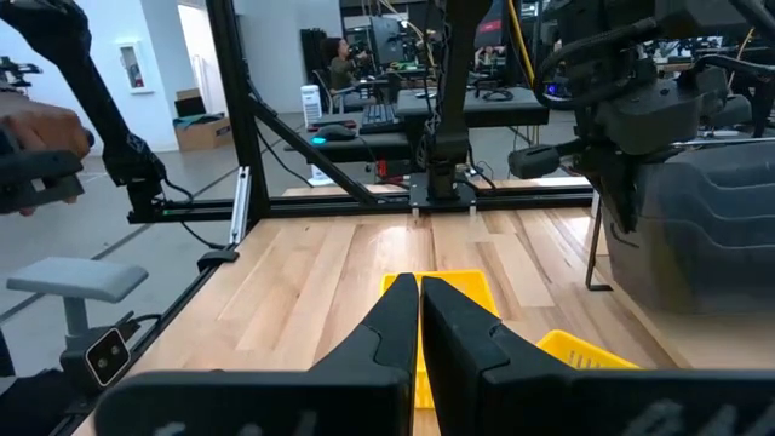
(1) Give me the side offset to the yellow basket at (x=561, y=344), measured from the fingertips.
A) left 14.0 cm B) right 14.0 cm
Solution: B
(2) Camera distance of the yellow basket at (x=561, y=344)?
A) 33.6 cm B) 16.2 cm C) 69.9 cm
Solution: A
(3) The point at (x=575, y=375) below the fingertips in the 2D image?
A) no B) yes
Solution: B
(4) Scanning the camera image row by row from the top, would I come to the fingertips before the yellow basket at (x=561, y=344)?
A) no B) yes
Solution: B
